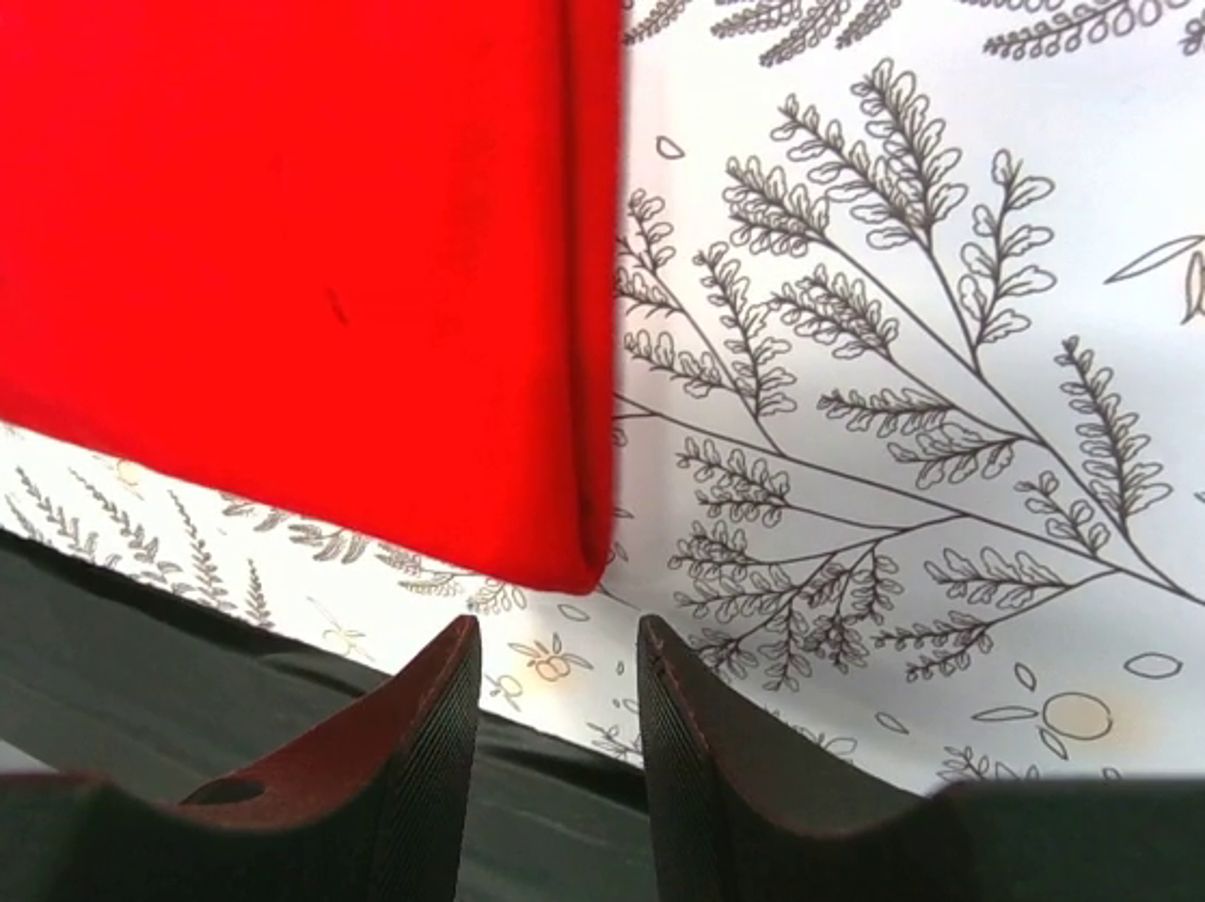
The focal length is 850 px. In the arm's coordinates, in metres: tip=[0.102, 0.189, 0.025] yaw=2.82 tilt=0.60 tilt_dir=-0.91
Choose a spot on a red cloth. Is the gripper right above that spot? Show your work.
Red cloth: at (277, 253)
Spot straight below the gripper: (594, 595)
Offset right in the picture ≈ -0.053 m
Offset up in the picture ≈ 0.060 m
Picture right, in the arm's axes = (cos(yaw), sin(yaw)) = (cos(2.82), sin(2.82)) = (-0.949, 0.316)
Picture up, in the arm's axes = (-sin(yaw), cos(yaw)) = (-0.316, -0.949)
Move = offset right * picture right + offset up * picture up = -0.053 * (-0.949, 0.316) + 0.060 * (-0.316, -0.949) = (0.031, -0.074) m
Target = tip + move = (0.102, 0.189) + (0.031, -0.074) = (0.133, 0.115) m
Length of the move = sqrt(0.031^2 + (-0.074)^2) = 0.080 m
Lined up (within 0.02 m)? 0.080 >= 0.02, so no
